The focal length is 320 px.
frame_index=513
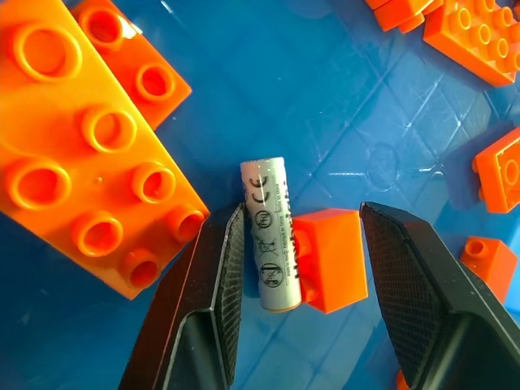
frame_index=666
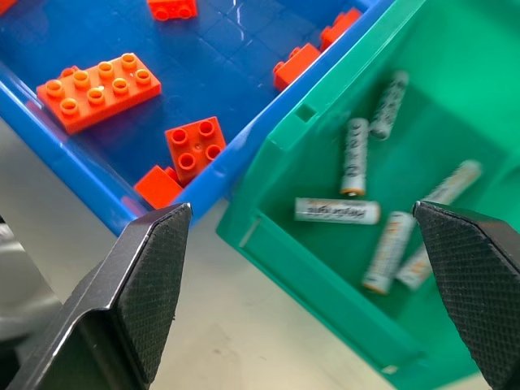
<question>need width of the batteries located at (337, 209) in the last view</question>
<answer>about 14 millimeters</answer>
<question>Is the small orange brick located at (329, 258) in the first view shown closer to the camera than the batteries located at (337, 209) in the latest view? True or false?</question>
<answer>true</answer>
